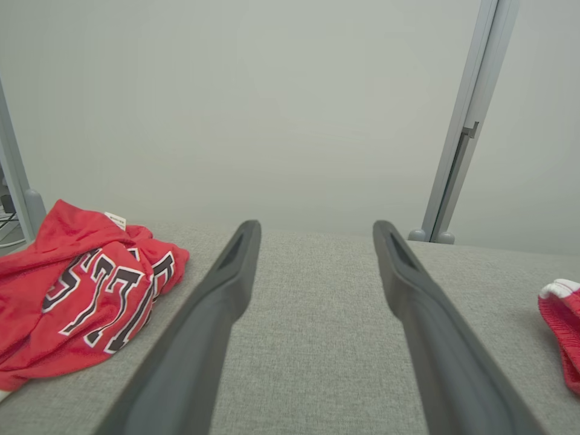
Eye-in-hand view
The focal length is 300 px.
The jersey near column 61, row 302 appears at a camera distance of 238 mm.
Pixel column 495, row 73 lies at roughly 514 mm from the camera.
Relative to the camera, pixel column 416, row 217 is deeper than pixel column 238, row 402 by 473 mm.
Going straight from the jersey near column 61, row 302 to pixel column 238, row 402 covers 155 mm.
From the lens, pixel column 83, row 307 is about 242 mm away.
The distance between the lens and pixel column 252, row 408 is 191 mm.
The estimated depth of pixel column 517, row 78 from the camera is 510 mm.
